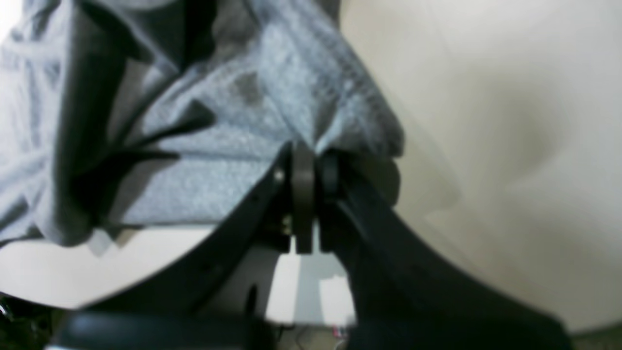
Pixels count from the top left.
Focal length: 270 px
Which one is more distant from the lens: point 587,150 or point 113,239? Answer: point 113,239
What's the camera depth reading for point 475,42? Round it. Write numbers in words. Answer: eleven centimetres
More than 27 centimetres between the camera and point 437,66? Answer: no
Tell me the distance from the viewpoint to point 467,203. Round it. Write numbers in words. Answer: eleven centimetres
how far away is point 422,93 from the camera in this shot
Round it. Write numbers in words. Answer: twelve centimetres
